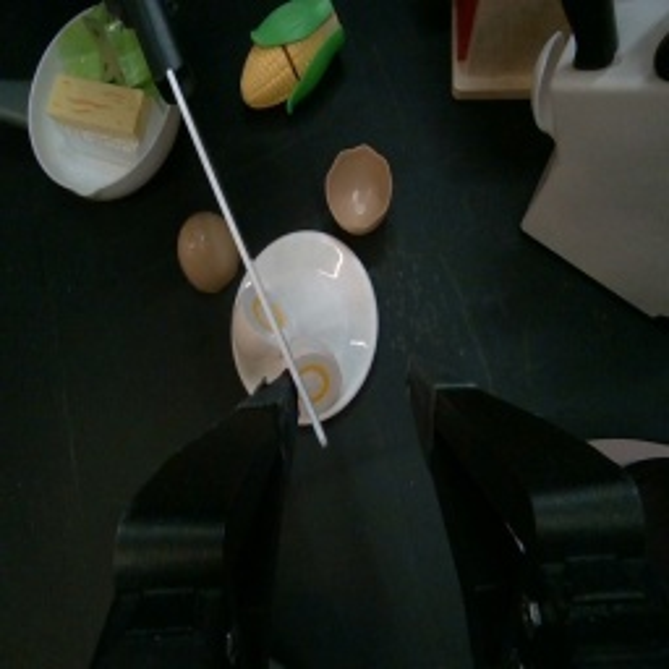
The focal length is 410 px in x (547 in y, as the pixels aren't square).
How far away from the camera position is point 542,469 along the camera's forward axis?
0.08m

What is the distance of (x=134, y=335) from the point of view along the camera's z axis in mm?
294

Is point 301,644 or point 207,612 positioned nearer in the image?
point 207,612

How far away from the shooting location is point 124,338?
0.967 feet

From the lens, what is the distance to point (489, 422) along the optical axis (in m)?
0.10

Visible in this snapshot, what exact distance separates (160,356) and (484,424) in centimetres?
25.0

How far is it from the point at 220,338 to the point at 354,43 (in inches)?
7.79

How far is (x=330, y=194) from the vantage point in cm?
27.1

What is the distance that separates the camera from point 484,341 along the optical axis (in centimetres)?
26.1

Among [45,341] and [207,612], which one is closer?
[207,612]

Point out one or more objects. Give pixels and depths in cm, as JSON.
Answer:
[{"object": "white plate", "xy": [309, 314], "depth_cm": 27.0}]

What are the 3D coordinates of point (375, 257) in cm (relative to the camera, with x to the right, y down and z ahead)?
(2.6, -3.8, 28.0)

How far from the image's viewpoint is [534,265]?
0.27 meters

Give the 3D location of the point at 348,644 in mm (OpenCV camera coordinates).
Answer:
(7, 136, 237)

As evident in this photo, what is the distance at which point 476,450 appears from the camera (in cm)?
9.2

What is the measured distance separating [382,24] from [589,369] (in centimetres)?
23.9

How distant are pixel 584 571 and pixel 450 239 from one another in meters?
0.22
